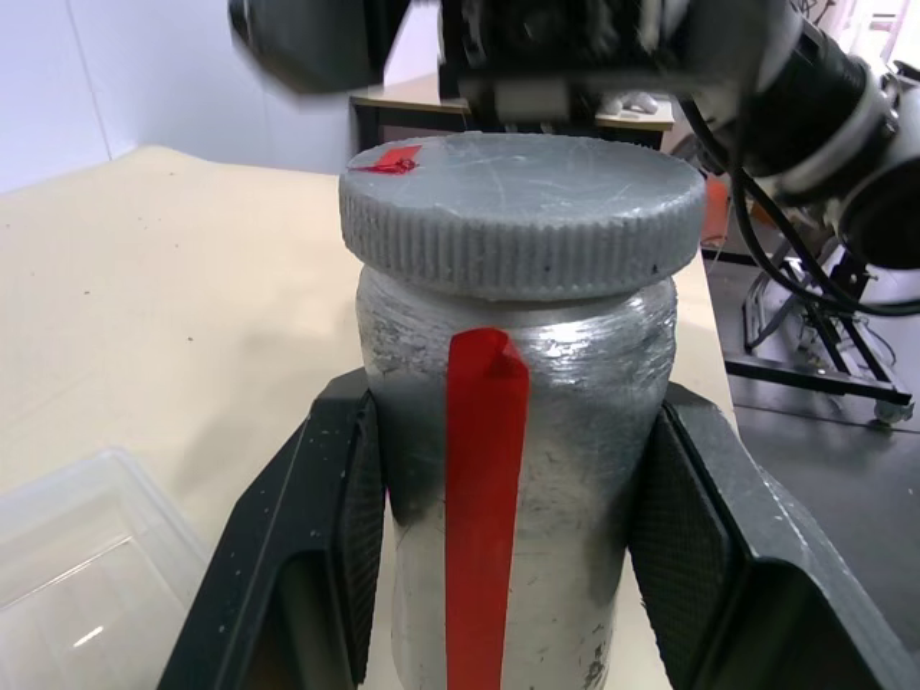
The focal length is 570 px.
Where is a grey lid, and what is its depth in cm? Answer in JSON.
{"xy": [499, 216], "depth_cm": 5.9}
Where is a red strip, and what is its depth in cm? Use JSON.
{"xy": [486, 373], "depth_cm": 6.4}
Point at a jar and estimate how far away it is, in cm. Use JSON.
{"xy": [551, 240], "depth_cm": 5.9}
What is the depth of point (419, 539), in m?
0.081
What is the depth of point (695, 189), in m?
0.067
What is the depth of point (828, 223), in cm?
28.9
